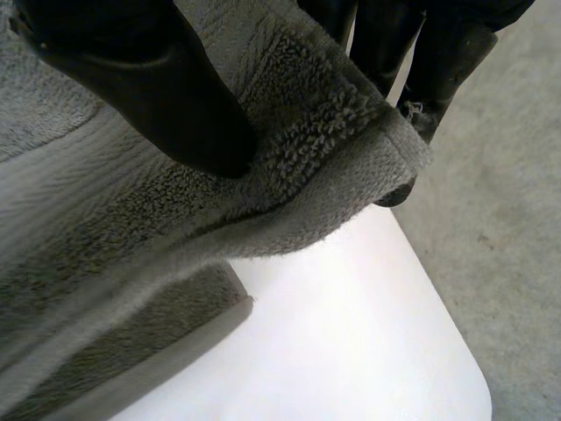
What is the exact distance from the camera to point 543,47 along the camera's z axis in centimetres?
45.1

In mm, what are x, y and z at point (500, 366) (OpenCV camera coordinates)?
(365, 259, 558)

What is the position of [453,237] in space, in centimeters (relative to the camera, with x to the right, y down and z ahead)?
(28.8, 4.8, 56.1)

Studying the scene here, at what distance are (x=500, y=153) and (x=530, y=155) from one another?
37mm

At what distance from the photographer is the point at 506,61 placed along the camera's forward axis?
1.560 feet

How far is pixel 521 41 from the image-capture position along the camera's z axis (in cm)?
46.2

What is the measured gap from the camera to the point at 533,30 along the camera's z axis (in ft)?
1.489

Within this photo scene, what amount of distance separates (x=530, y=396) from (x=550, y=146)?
390 mm

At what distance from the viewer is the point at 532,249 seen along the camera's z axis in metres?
0.500

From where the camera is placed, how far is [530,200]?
0.489 metres

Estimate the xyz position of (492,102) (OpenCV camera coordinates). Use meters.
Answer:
(0.310, -0.152, 0.493)

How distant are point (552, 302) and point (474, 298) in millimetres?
101

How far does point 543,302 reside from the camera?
505 millimetres

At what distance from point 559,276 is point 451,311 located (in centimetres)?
16.4

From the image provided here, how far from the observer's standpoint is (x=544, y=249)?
1.611 feet

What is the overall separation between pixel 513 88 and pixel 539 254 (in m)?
0.241

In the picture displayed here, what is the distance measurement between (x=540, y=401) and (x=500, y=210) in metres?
0.307

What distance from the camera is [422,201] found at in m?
0.578
